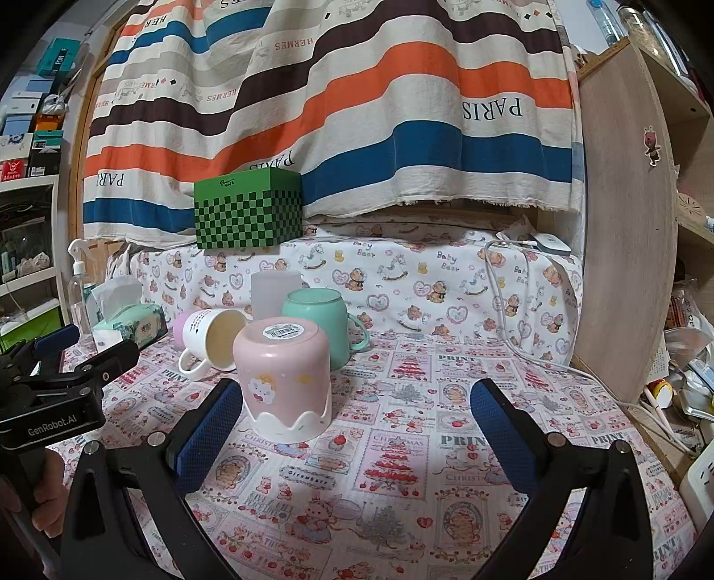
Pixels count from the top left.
> Checking: how far is the surface at (496,306) from my camera right now?
40 cm
> Between the surface at (388,421) and the surface at (476,325), which is at greater depth?
The surface at (476,325)
> Checking: how far is the surface at (341,137) from my camera right now?
39 cm
> What's the z-distance of the surface at (294,177) from the camera?
47 cm
